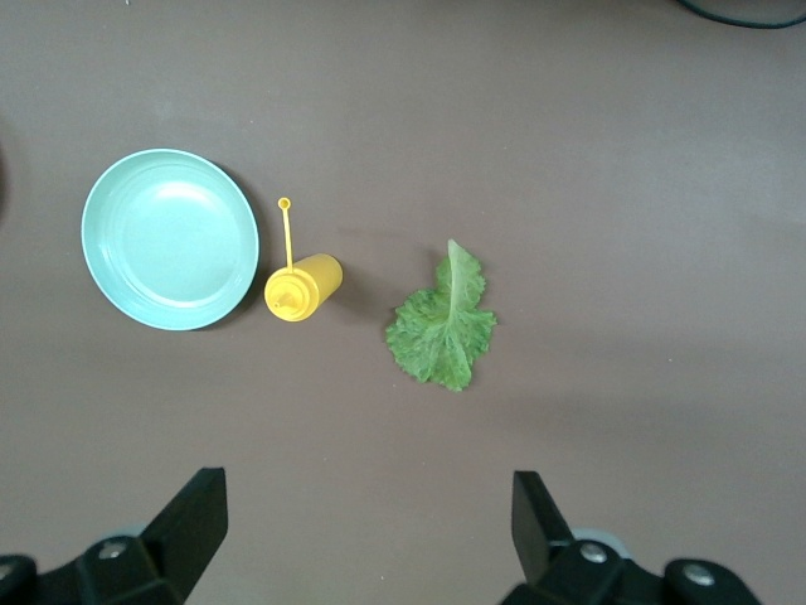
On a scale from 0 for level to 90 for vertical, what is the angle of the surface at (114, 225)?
21 degrees
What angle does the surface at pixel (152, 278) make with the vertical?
88 degrees
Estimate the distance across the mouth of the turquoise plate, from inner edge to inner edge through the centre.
18.6 cm
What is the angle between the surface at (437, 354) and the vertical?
71 degrees
